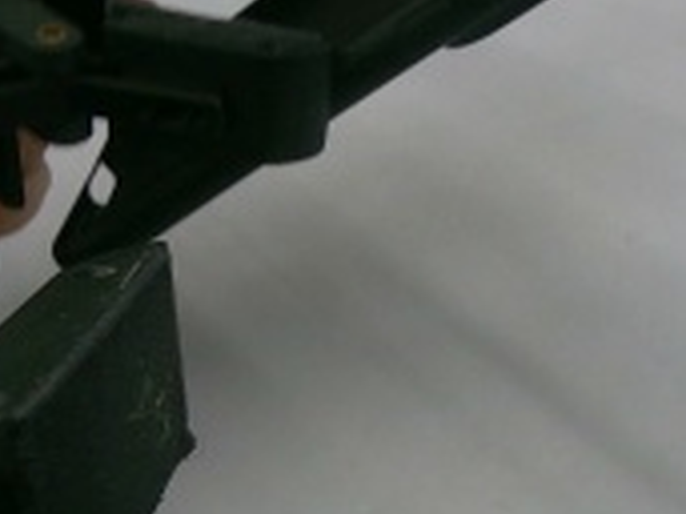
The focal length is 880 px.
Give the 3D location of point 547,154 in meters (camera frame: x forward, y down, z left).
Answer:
(0.298, -0.035, -0.071)

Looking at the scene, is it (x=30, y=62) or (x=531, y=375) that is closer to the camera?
(x=30, y=62)

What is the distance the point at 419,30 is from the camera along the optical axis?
0.530 feet

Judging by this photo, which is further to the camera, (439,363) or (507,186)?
(507,186)

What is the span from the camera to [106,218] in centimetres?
19.6

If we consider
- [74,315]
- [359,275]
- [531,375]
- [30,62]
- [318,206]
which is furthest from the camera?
[318,206]

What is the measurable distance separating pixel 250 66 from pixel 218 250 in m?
0.172

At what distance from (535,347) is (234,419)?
9.3cm

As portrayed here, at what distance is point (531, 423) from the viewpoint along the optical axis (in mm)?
232

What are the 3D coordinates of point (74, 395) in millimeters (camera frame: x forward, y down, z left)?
(79, 12, 24)

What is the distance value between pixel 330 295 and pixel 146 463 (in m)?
0.195

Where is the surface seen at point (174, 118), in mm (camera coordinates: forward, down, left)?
(161, -24, 29)

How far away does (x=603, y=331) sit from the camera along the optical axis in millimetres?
243

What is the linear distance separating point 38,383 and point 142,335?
0.064 ft

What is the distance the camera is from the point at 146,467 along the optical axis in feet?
0.306

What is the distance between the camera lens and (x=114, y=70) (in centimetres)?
15.7

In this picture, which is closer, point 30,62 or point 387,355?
point 30,62

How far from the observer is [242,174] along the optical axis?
0.176m

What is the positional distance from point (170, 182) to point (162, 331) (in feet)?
0.283

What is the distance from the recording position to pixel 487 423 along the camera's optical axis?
236 millimetres

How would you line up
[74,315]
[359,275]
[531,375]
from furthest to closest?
1. [359,275]
2. [531,375]
3. [74,315]

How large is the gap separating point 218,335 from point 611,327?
0.128m

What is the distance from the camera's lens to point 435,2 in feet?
0.525
